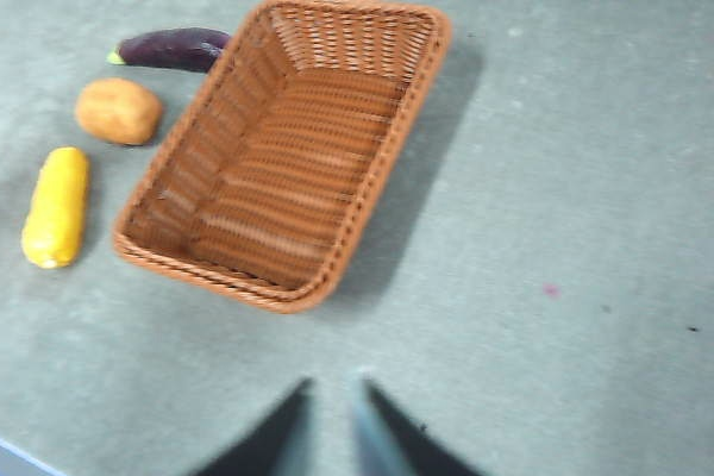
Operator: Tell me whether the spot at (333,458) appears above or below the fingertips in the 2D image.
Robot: below
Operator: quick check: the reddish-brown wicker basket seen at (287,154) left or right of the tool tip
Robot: left
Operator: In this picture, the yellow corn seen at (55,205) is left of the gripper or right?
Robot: left
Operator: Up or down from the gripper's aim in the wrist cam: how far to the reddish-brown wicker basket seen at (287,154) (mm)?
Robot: up: 8
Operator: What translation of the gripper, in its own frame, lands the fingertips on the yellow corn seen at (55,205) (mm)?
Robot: left: 253, down: 35 and forward: 355
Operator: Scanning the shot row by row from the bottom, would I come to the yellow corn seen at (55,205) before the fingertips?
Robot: no
